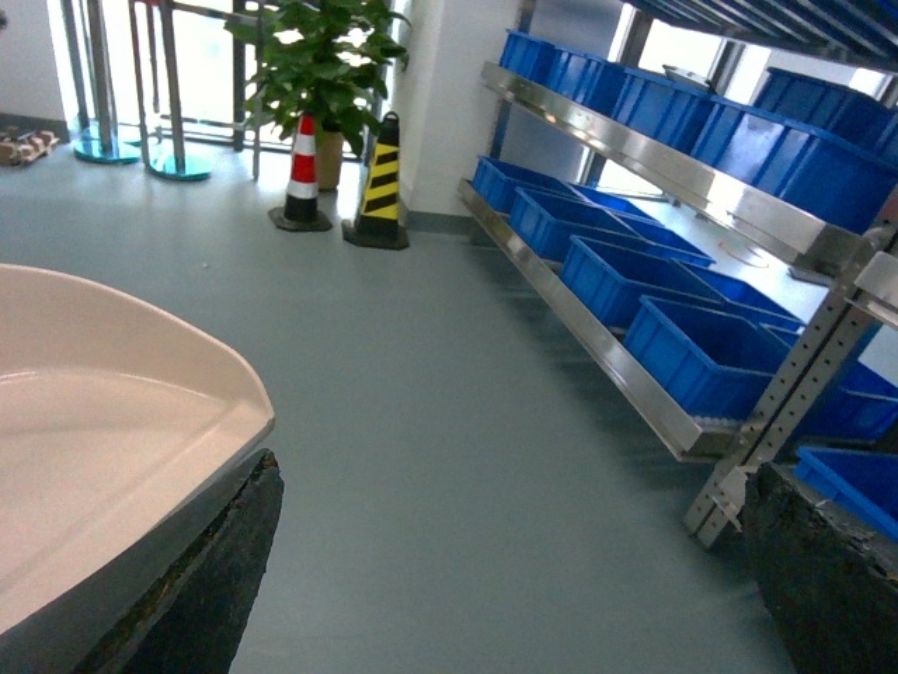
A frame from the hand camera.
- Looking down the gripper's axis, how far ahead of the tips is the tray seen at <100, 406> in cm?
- Around 13.6 centimetres to go.
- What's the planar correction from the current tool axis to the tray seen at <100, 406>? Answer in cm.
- It's 18.0 centimetres to the left and 8.7 centimetres down.
